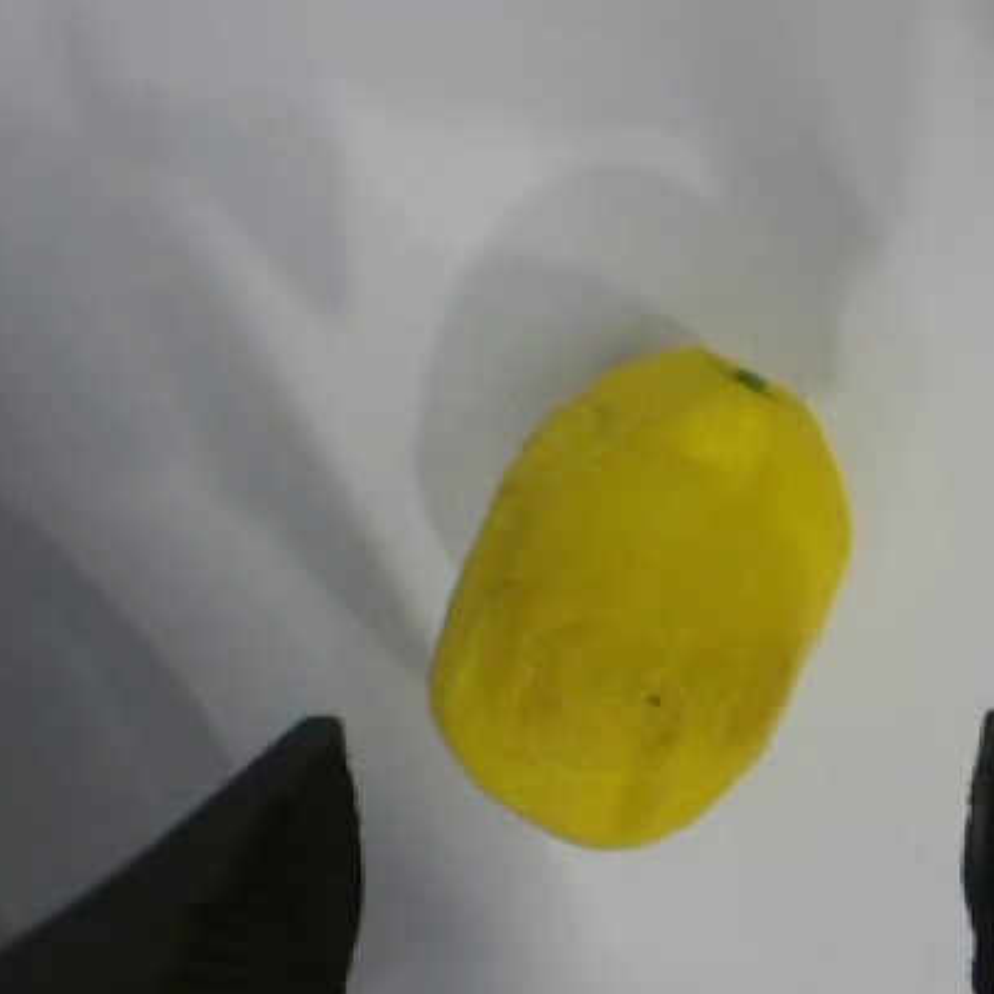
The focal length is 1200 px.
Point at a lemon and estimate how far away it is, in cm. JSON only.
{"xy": [656, 563], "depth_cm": 14.2}
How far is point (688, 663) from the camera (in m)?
0.142
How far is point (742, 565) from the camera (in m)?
0.146
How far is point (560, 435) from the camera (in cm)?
15.5
